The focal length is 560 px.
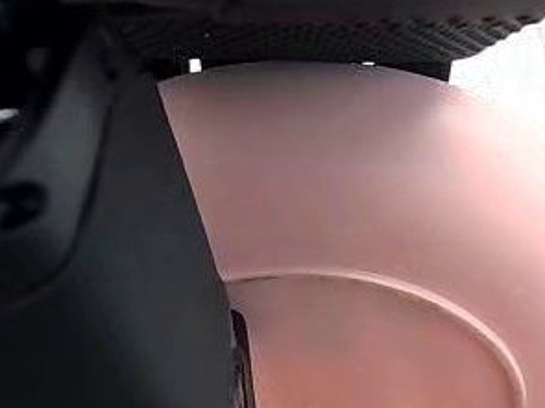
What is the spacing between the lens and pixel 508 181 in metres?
0.102

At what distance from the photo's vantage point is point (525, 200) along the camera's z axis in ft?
0.339

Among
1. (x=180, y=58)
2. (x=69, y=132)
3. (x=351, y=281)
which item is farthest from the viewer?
(x=351, y=281)

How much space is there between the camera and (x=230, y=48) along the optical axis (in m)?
0.079

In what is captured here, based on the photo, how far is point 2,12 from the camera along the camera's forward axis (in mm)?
52

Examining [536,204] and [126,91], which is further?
[536,204]

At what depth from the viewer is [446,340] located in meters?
0.110

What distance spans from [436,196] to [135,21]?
60mm

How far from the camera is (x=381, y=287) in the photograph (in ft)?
0.337

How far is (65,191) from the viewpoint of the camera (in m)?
0.054

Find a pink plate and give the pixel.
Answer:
[433, 283]

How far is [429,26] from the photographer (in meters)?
0.074

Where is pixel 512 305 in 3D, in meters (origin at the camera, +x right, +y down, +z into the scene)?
(0.047, 0.020, 0.107)

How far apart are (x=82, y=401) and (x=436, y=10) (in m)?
0.058

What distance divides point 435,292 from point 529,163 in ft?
0.101

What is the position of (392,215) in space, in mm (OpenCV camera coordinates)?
(22, 2, 99)

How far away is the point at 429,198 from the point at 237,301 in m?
0.040

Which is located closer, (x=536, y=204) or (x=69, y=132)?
(x=69, y=132)
